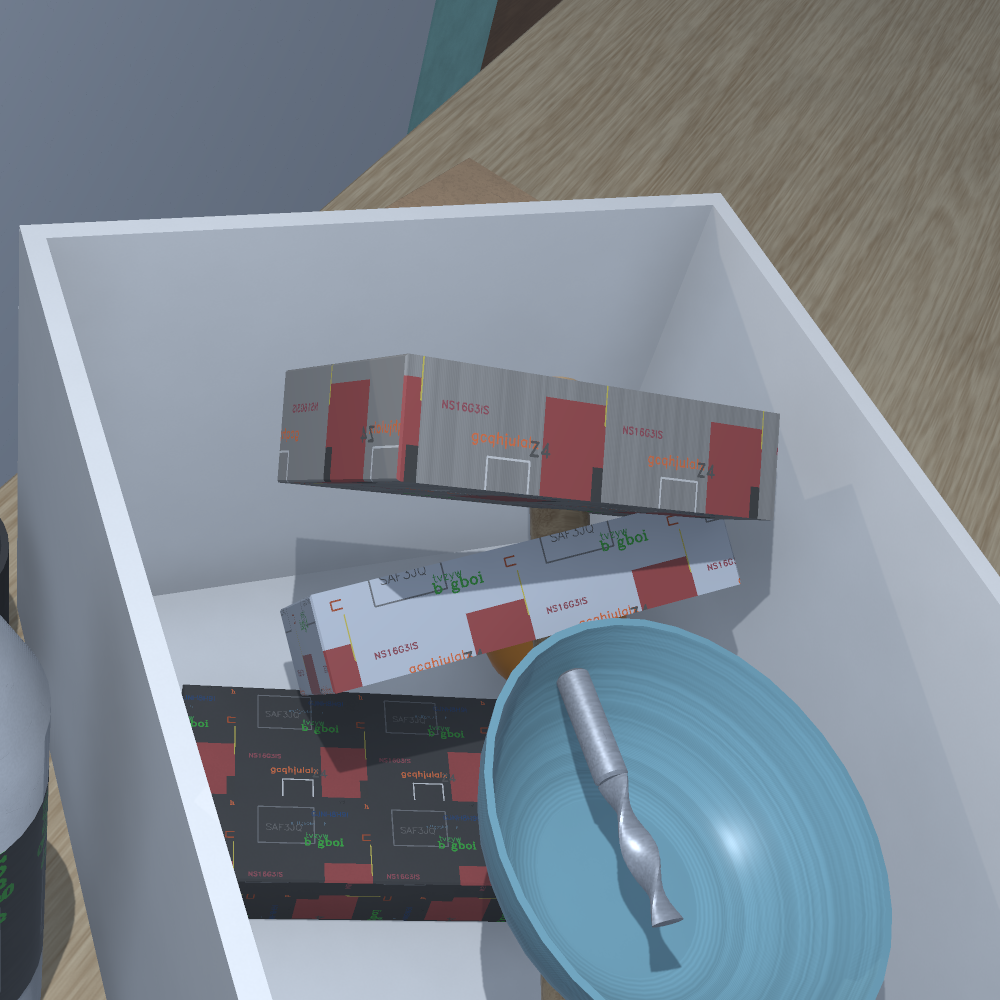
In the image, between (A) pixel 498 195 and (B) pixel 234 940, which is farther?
(A) pixel 498 195

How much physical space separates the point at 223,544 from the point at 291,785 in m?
0.134

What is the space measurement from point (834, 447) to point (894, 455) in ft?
0.118

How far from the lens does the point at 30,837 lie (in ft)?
1.572

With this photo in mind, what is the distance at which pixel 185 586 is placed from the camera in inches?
28.85

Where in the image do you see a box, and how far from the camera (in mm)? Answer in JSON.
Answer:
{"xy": [523, 440], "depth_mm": 525}

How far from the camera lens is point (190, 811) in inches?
16.14

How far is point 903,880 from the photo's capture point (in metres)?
0.606

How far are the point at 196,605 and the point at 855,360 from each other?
0.476 meters

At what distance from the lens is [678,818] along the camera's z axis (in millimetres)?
591

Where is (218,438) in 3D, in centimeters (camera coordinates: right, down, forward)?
(-12.2, -2.7, 66.6)

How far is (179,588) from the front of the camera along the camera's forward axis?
732mm

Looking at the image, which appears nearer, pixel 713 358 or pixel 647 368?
pixel 713 358

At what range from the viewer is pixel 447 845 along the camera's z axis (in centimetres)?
63.6

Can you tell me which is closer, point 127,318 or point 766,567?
point 127,318

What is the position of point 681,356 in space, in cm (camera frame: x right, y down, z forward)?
(8.4, -6.6, 71.0)

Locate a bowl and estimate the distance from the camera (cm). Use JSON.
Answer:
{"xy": [713, 818], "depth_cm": 59.2}

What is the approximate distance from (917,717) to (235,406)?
0.306 meters

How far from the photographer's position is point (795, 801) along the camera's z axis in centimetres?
58.5
